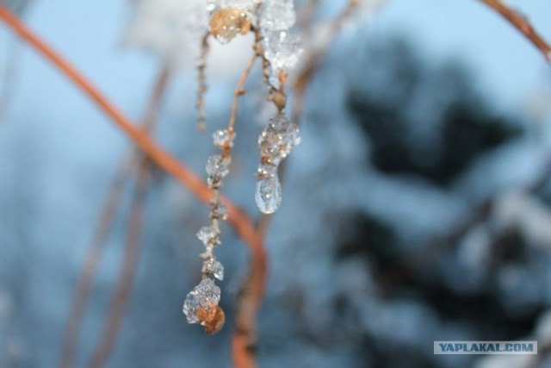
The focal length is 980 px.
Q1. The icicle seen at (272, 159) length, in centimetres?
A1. Somewhere around 1.7 centimetres.

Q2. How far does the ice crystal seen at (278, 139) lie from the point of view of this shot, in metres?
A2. Its depth is about 0.169 metres.

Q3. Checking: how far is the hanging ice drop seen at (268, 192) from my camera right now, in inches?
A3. The hanging ice drop seen at (268, 192) sits about 6.6 inches away.

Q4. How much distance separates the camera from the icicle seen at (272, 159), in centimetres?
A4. Somewhere near 16.9 centimetres.

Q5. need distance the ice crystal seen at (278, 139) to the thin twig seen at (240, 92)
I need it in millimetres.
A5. Best guess: 16 millimetres.

